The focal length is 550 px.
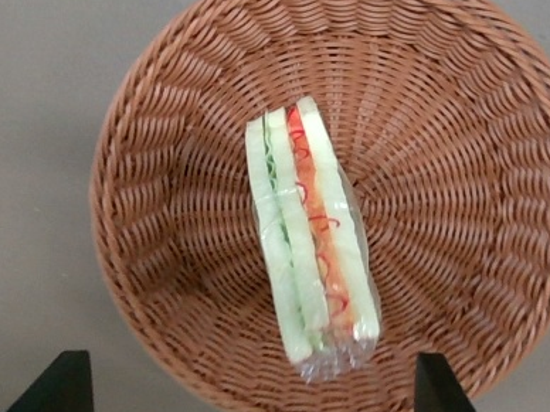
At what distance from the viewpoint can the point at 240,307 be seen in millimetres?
386

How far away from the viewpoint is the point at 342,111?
349 mm

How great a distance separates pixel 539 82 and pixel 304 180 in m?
0.141

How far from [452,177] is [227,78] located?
0.522 feet

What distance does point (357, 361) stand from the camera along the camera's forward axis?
0.863 ft

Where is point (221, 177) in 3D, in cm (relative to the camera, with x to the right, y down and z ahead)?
(-3.4, -1.9, 36.1)

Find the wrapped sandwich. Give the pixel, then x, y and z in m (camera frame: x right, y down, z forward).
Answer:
[309, 248], at (0.018, 0.021, 0.281)

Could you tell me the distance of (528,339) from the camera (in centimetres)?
33.3

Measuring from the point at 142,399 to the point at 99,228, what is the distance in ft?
0.522

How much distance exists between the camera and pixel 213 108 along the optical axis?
353mm

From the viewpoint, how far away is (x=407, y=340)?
15.01 inches

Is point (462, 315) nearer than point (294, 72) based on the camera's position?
No

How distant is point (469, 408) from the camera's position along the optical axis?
0.117m

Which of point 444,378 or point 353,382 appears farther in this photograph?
point 353,382

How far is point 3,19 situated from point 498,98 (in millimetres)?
319

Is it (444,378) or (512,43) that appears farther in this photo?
(512,43)

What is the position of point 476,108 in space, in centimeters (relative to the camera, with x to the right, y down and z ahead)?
(13.0, -6.3, 34.4)

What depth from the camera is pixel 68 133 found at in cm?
37.7
